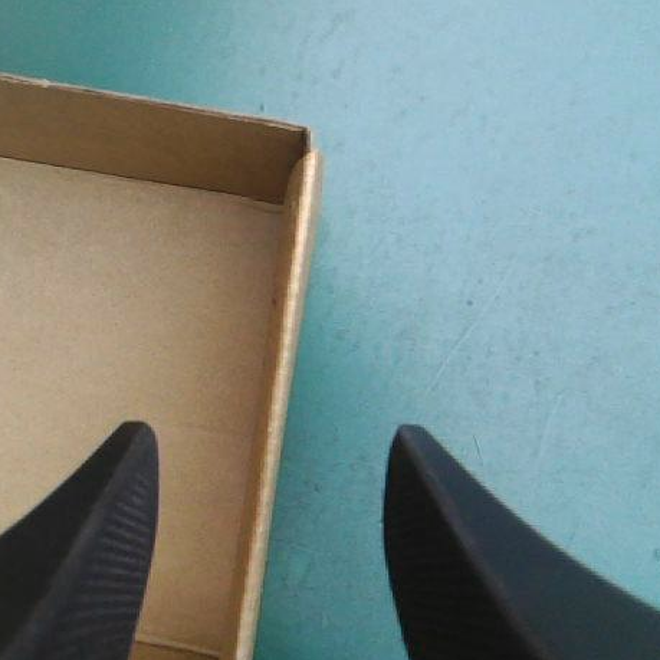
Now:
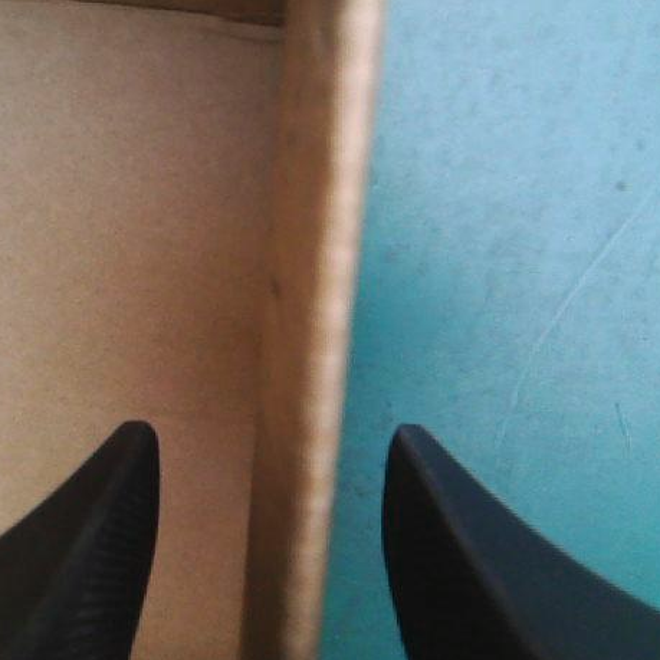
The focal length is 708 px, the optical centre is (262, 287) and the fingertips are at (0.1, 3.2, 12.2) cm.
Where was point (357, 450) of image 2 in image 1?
[314, 459]
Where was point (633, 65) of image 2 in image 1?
[474, 236]
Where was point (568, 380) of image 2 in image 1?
[444, 418]
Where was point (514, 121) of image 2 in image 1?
[408, 263]
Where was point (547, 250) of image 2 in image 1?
[429, 337]
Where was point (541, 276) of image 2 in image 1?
[426, 353]
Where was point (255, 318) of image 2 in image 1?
[259, 367]
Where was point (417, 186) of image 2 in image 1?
[355, 296]
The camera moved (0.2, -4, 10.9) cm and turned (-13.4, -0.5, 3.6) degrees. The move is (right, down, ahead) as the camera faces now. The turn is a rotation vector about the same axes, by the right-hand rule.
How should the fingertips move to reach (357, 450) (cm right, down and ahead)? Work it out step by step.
Same point in image 1: (314, 459)
Lens distortion: small
Without the rotation = (314, 459) rotated by (13.4, 0.5, -3.6) degrees = (324, 287)
Shift in y = 287 − 450 = -163 px
Pixels from centre = 287 − 287 = 0 px
Depth = (focal length × move down − pixels from centre × move ahead) ÷ shift = (708 × (-4) − 0 × 10.9) ÷ (-163) = (-2832 − 0) ÷ (-163) = -2832 ÷ (-163) = 17.4 cm
Right of the camera = (x − centre x) × depth ÷ focal length = (357 − 262) × 17.4 ÷ 708 = 2.3 cm
Down from the camera = (y − centre y) × depth ÷ focal length = (450 − 287) × 17.4 ÷ 708 = 4.0 cm
From the fingertips = (right, down, depth) − fingertips = (2.3, 4.0, 17.4) − (0.1, 3.2, 12.2) = (2.2, 0.8, 5.2) cm
Between the fingers? no
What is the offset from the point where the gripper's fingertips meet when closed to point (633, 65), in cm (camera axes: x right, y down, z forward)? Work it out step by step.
Same point in image 1: (474, 236)
Lens distortion: small
Without the rotation = (474, 236) rotated by (13.4, 0.5, -3.6) degrees = (482, 49)
Shift in x = 482 − 633 = -151 px
Pixels from centre = 482 − 262 = 220 px
Depth = (focal length × move right − pixels from centre × move ahead) ÷ shift = (708 × 0.2 − 220 × 10.9) ÷ (-151) = (141.6 − 2398) ÷ (-151) = -2256.4 ÷ (-151) = 14.9 cm
Right of the camera ≈ 7.6 cm
Down from the camera ≈ -4.6 cm
From the fingertips = (right, down, depth) − fingertips = (7.6, -4.6, 14.9) − (0.1, 3.2, 12.2) = (7.5, -7.8, 2.7) cm
Between the fingers? no
